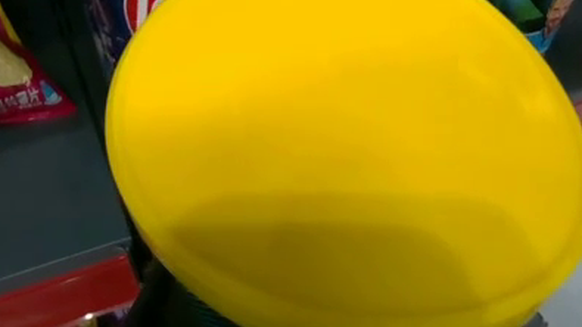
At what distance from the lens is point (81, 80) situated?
1.500 feet

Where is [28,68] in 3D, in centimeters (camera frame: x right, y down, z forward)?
(-22.0, -8.0, 40.1)

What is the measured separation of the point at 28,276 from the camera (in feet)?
1.004

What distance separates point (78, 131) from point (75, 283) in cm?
15.1

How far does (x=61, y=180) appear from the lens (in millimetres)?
370

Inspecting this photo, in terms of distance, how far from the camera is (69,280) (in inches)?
12.21

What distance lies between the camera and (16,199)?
13.94 inches

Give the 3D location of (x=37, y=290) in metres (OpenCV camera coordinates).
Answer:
(-0.167, 0.083, 0.304)

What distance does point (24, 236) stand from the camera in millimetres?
328

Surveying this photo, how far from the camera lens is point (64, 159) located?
38.7cm

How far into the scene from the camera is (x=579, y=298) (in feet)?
4.693

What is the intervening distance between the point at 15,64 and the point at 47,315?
21.0 cm

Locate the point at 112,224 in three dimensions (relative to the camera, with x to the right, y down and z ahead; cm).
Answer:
(-12.8, 4.3, 33.7)

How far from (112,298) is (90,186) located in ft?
0.300

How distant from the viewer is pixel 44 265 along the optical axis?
1.021 feet
